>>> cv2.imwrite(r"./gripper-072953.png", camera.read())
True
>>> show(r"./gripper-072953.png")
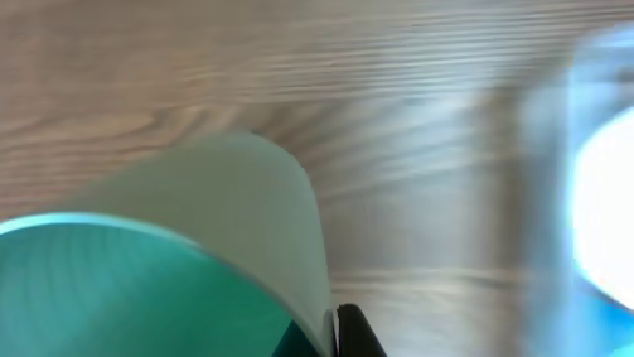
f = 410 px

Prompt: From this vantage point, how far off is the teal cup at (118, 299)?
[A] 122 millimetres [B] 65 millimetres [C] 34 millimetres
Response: A

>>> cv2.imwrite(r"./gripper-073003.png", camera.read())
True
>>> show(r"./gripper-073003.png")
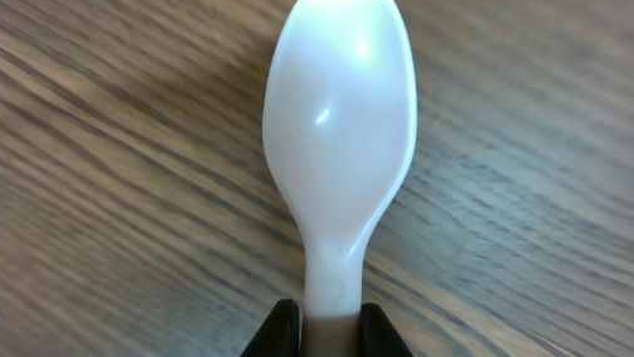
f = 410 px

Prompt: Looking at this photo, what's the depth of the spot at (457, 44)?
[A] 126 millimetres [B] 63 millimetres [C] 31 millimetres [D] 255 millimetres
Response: A

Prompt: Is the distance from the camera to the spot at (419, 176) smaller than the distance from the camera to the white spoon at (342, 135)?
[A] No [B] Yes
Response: A

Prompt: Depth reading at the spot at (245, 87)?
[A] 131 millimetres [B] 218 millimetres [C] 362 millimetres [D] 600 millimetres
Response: A

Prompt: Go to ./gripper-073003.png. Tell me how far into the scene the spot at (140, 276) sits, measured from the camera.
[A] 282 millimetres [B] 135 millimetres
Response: B

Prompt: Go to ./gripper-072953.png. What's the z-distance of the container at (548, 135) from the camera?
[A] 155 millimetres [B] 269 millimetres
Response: B

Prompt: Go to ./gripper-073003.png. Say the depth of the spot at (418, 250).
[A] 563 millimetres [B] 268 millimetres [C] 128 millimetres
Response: C

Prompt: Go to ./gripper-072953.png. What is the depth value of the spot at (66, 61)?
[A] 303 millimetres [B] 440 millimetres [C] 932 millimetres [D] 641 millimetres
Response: A

